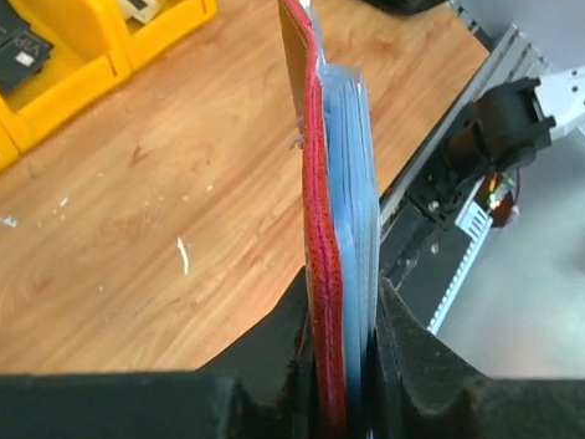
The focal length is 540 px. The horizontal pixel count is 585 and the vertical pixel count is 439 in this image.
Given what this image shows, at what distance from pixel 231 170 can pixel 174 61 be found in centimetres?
12.5

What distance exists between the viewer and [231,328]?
488mm

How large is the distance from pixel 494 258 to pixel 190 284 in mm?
376

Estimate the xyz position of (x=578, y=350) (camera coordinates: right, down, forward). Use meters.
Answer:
(0.369, 0.169, 0.657)

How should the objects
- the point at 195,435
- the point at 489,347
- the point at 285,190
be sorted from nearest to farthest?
the point at 195,435, the point at 285,190, the point at 489,347

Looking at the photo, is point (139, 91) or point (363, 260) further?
point (139, 91)

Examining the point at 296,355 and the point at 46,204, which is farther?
the point at 46,204

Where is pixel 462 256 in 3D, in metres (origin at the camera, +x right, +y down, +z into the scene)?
(0.203, 0.044, 0.623)

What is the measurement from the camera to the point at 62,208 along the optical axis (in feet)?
1.522

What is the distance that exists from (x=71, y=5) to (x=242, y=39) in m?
0.186

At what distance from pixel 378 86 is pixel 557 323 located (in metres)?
0.379

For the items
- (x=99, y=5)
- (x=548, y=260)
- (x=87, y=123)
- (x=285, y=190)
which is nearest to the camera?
(x=99, y=5)

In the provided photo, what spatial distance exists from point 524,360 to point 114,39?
1.811 feet

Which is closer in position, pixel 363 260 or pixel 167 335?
pixel 363 260

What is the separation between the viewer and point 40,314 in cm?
43.3

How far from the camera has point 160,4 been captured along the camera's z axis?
0.546 m

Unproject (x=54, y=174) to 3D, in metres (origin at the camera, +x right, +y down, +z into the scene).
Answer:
(-0.197, -0.037, 0.470)

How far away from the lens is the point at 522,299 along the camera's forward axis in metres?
0.644

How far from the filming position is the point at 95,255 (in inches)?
18.20

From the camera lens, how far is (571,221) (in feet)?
2.407

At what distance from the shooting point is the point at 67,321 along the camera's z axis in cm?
43.9

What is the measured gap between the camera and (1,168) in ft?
1.414

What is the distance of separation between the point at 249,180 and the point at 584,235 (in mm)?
507
